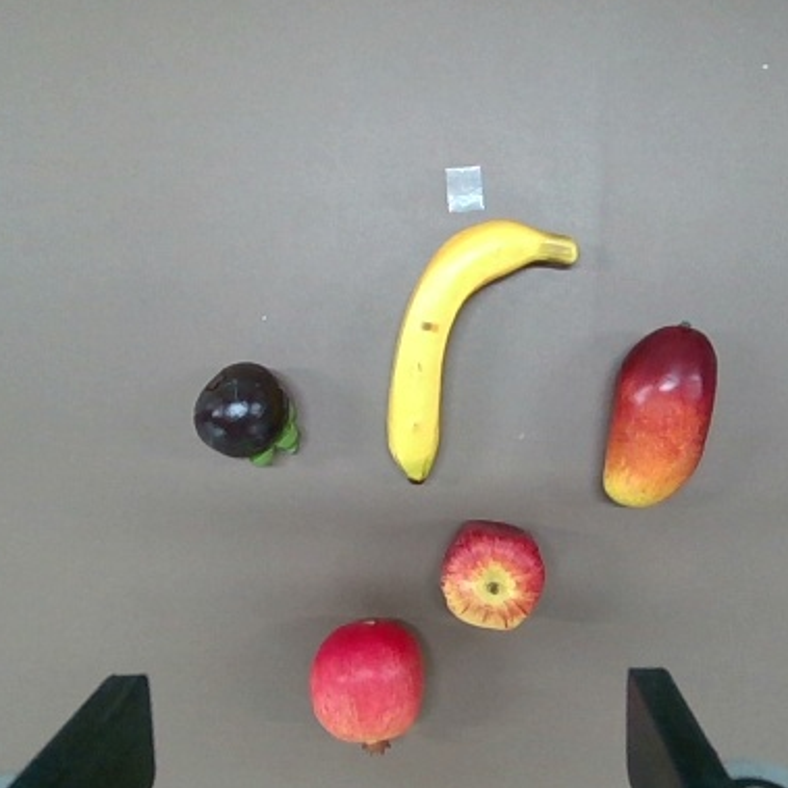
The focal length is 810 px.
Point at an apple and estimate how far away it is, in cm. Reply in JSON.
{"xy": [491, 583], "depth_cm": 50.6}
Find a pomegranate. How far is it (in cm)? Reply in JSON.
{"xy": [366, 676], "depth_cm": 50.9}
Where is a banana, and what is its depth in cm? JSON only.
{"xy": [491, 250], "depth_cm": 51.8}
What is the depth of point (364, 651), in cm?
51.7
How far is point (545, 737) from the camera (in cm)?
57.4
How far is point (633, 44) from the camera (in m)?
0.54
